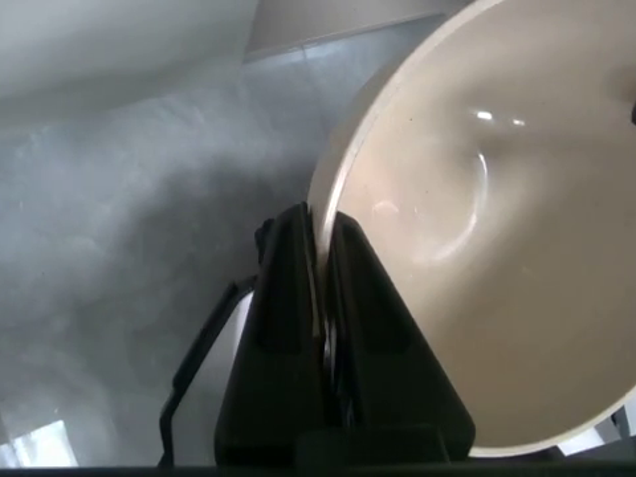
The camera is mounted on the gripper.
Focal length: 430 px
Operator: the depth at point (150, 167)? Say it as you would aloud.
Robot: Fifty-five centimetres
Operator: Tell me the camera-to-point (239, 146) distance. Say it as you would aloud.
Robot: Fifty-nine centimetres
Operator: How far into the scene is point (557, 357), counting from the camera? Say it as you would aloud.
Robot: Seventeen centimetres
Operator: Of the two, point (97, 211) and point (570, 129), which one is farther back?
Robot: Point (97, 211)
